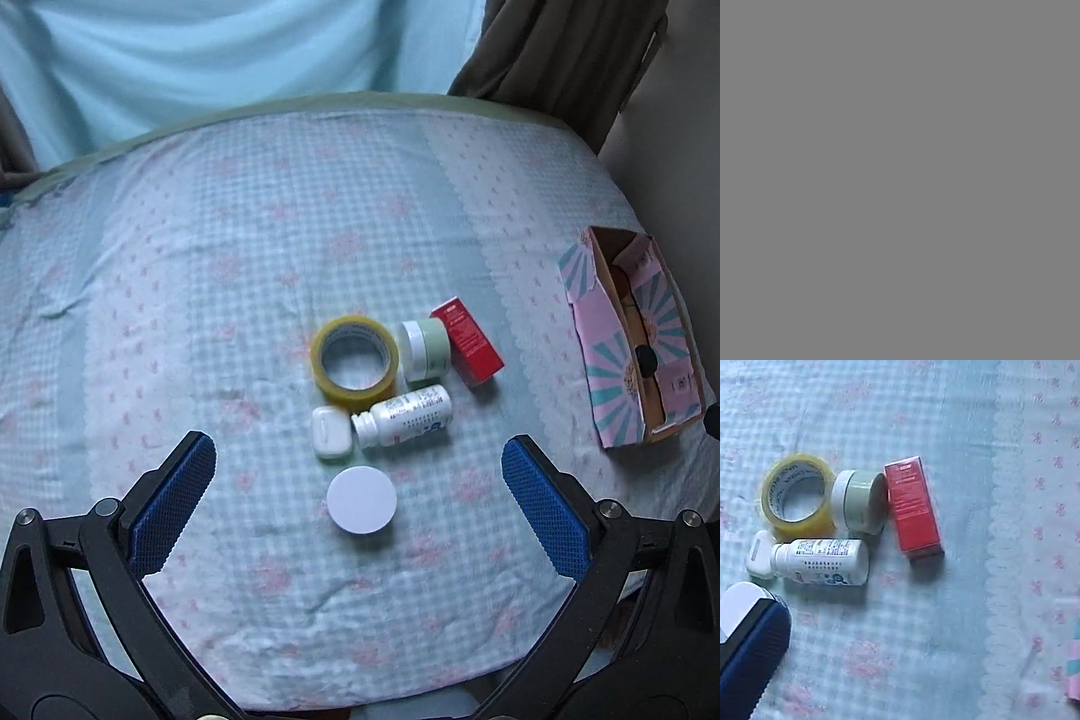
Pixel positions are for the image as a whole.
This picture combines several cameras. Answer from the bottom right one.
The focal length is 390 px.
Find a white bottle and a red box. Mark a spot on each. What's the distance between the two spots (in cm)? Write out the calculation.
White bottle: at (825, 562), depth ≈ 38.1 cm
Red box: at (914, 512), depth ≈ 40.4 cm
Gap in the image plane ≈ 10.3 cm
Depth gap = 40.4 − 38.1 = 2.3 cm
Total distance = √(gap in the image plane² + depth gap²) = √(10.3² + 2.3²) = 10.6 cm
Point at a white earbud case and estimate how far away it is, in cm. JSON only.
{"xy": [762, 555], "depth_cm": 41.4}
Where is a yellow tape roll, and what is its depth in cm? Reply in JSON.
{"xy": [797, 496], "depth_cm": 46.3}
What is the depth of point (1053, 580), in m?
0.397
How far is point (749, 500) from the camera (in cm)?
46.5
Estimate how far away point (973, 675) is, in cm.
36.3
